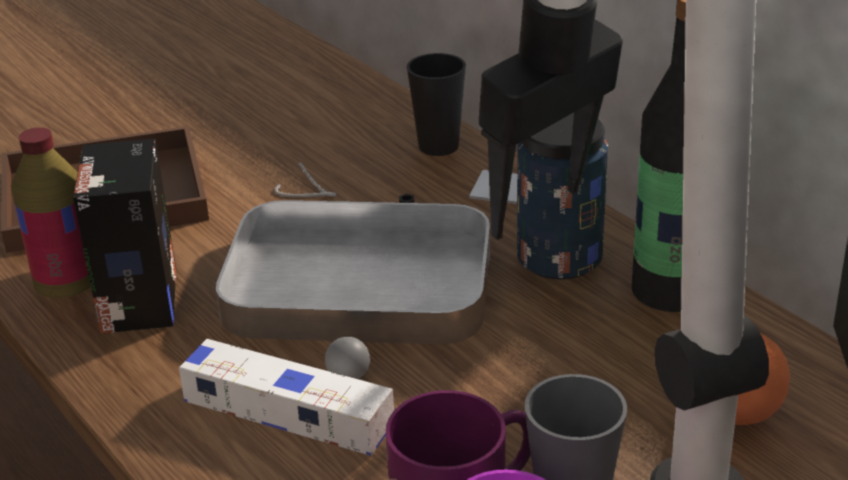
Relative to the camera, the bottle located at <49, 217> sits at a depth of 1.28 m.
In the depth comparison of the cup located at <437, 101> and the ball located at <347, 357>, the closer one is the ball.
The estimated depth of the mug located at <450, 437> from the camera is 1.06 m.
